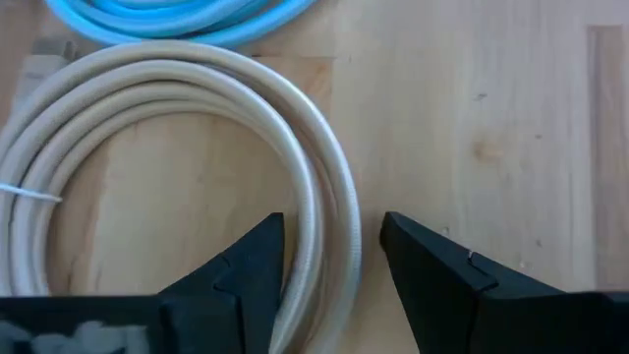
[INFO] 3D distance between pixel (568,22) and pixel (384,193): 3 inches
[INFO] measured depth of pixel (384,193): 4 inches
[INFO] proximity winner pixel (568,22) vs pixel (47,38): pixel (568,22)
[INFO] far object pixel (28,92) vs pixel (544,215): pixel (28,92)
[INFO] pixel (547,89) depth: 4 inches
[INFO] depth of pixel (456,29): 4 inches
